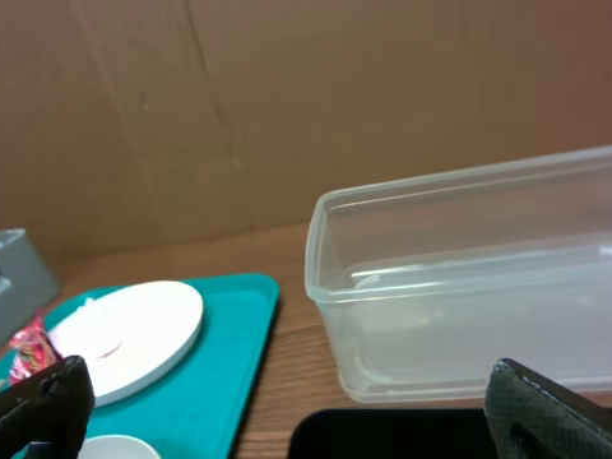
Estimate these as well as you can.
the round white plate at [133, 329] left/right from fingers	6.9 inches left
forward reach from fingertips to the round white plate at [133, 329]	11.9 inches
